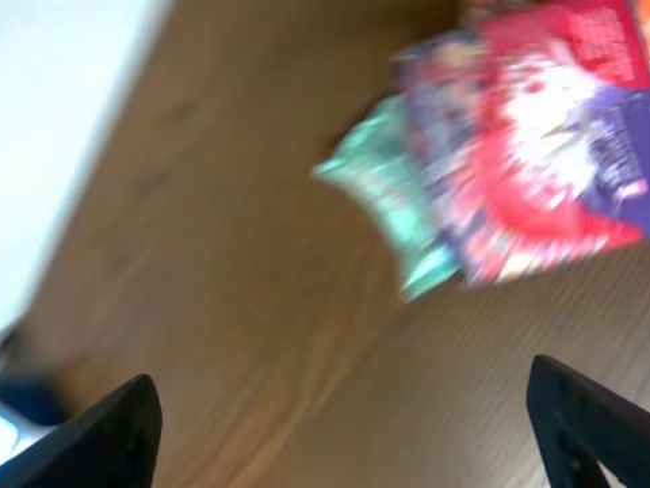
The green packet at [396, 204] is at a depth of 0.283 meters.
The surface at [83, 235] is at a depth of 0.453 meters.
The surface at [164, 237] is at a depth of 0.406 meters.
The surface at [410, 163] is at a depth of 0.281 meters.
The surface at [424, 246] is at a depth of 0.284 meters.
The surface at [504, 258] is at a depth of 0.217 meters.
